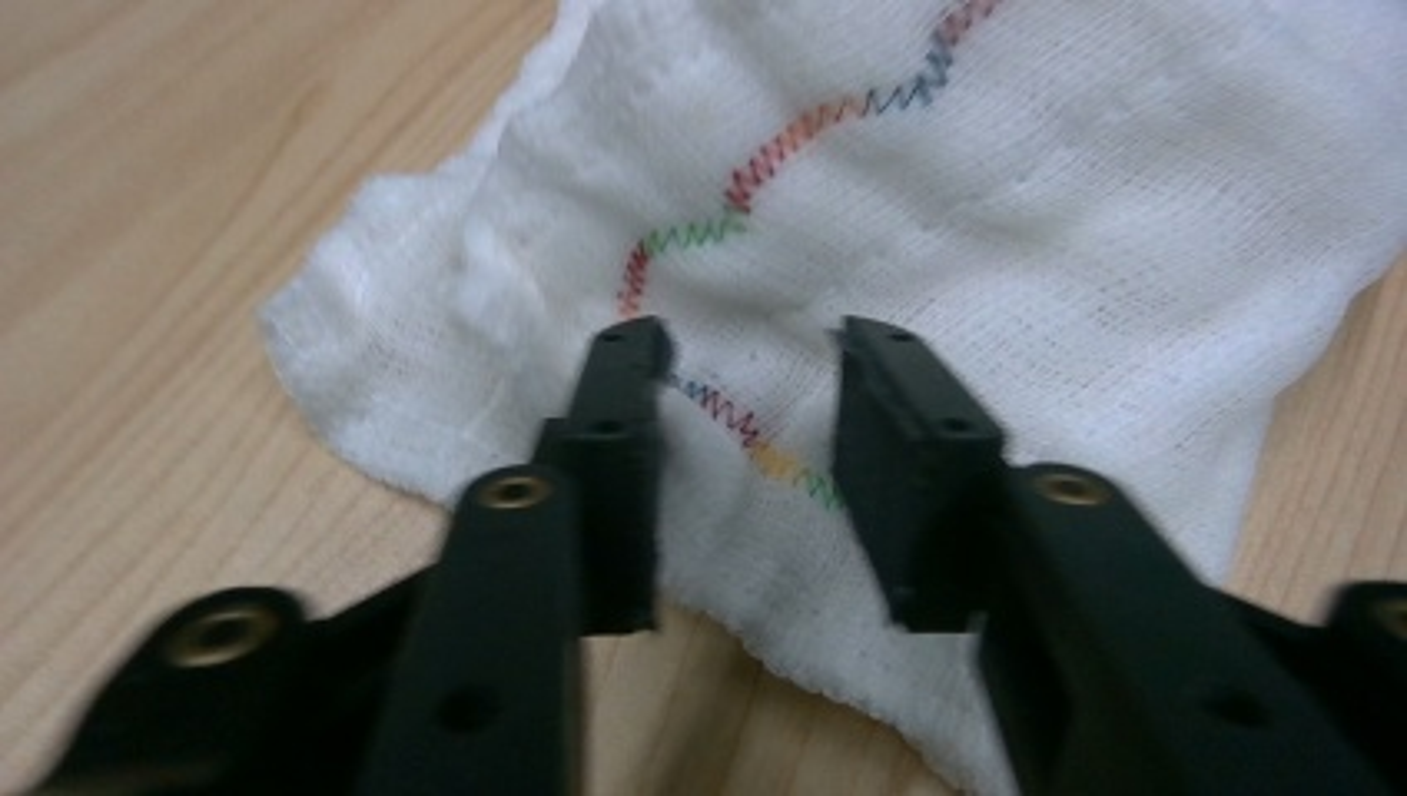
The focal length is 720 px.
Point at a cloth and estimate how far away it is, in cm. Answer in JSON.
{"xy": [1110, 217], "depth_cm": 10.8}
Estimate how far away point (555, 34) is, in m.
0.157
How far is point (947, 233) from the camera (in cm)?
10.7
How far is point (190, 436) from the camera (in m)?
0.121
